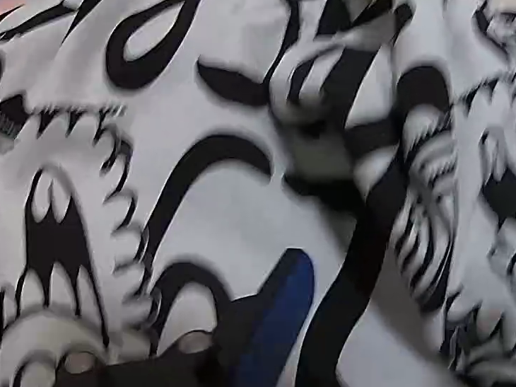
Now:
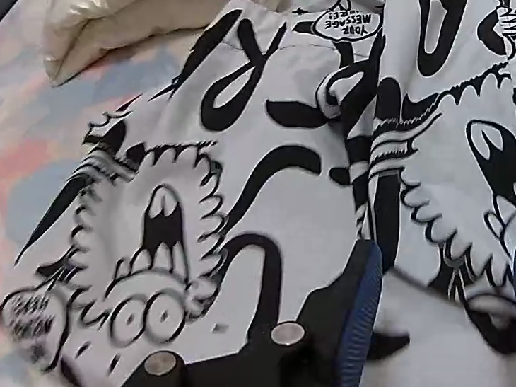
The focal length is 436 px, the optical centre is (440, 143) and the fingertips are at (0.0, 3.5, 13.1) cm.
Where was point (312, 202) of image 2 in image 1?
[260, 219]
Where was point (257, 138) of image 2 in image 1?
[184, 111]
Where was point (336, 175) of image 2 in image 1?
[292, 184]
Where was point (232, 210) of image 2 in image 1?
[151, 218]
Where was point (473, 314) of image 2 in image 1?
[474, 370]
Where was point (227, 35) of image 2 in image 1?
out of view
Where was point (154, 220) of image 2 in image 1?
[41, 225]
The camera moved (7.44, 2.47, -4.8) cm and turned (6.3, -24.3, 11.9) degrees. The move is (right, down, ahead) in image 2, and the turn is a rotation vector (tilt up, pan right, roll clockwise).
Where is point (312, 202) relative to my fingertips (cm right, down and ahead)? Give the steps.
Same point in image 1: (260, 219)
Lens distortion: large, but it mostly cancels out here
With the camera's turn undone = (260, 219) rotated by (-6.3, 24.3, -11.9) degrees = (474, 278)
Parallax in x = 474 - 312 = 162 px
Pixels from centre = 474 - 440 = 34 px
Depth = (focal length * move right - pixels from centre * move ahead) / parallax = (436 * 7.44 - 34 * (-4.8)) / 162 = (3243.84 - (-163.2)) / 162 = 3407.04 / 162 = 21.0 cm
Right of the camera: about -6.4 cm
Down from the camera: about 3.0 cm
From the fingertips = (right, down, depth) - fingertips = (-6.4, 3.0, 21.0) - (0.0, 3.5, 13.1) = (-6.4, -0.5, 7.9) cm
Between the fingers? no
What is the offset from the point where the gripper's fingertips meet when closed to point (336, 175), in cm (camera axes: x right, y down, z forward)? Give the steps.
Same point in image 1: (292, 184)
Lens distortion: small
With the camera's turn undone = (292, 184) rotated by (-6.3, 24.3, -11.9) degrees = (497, 240)
Parallax in x = 497 - 336 = 161 px
Pixels from centre = 497 - 440 = 57 px
Depth = (focal length * move right - pixels from centre * move ahead) / parallax = (436 * 7.44 - 57 * (-4.8)) / 161 = (3243.84 - (-273.6)) / 161 = 3517.44 / 161 = 21.8 cm
Right of the camera = (x - centre x) * depth / focal length = (336 - 440) * 21.8 / 436 = -5.2 cm
Down from the camera = (y - centre y) * depth / focal length = (175 - 143) * 21.8 / 436 = 1.6 cm
From the fingertips = (right, down, depth) - fingertips = (-5.2, 1.6, 21.8) - (0.0, 3.5, 13.1) = (-5.2, -1.9, 8.7) cm
Between the fingers? no
